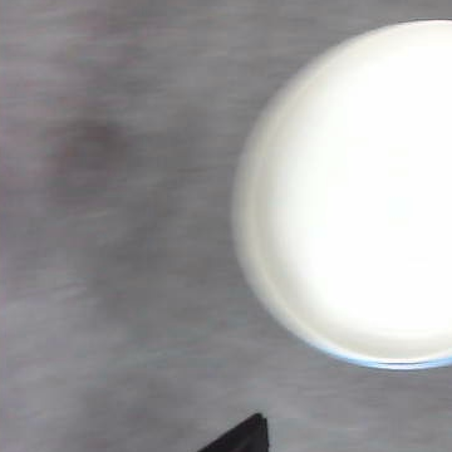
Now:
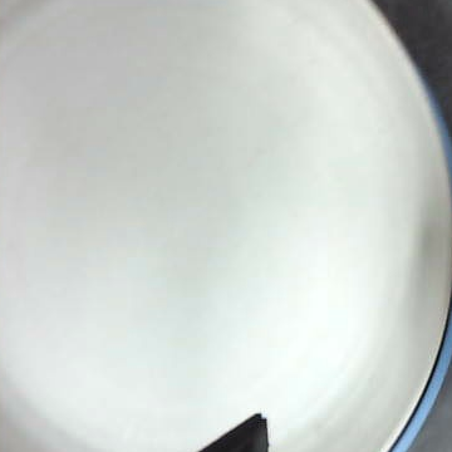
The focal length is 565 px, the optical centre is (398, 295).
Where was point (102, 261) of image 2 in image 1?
[366, 207]
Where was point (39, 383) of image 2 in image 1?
[313, 274]
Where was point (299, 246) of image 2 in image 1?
out of view
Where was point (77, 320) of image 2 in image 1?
[344, 239]
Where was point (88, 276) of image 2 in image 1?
[356, 215]
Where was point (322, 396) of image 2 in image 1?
out of view
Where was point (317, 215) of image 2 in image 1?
out of view
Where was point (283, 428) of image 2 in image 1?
out of view
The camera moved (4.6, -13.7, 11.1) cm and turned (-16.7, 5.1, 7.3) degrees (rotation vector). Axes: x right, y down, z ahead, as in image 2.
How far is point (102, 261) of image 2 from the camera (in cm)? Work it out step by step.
Same point in image 1: (366, 207)
Lens distortion: small
With the camera's turn undone = (366, 207) rotated by (16.7, -5.1, -7.3) degrees = (286, 32)
Disparity in y = 32 - 261 = -229 px
Pixels from centre = 32 - 295 = -263 px
Depth = (focal length * move down - pixels from centre * move ahead) / disparity = (565 * (-13.7) - (-263) * 11.1) / (-229) = (-7740.5 - (-2919.3)) / (-229) = -4821.2 / (-229) = 21.1 cm
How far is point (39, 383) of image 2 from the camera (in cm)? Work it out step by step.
Same point in image 1: (313, 274)
Lens distortion: small
With the camera's turn undone = (313, 274) rotated by (16.7, -5.1, -7.3) degrees = (241, 116)
Disparity in y = 116 - 383 = -267 px
Pixels from centre = 116 - 295 = -179 px
Depth = (focal length * move down - pixels from centre * move ahead) / disparity = (565 * (-13.7) - (-179) * 11.1) / (-267) = (-7740.5 - (-1986.9)) / (-267) = -5753.6 / (-267) = 21.5 cm
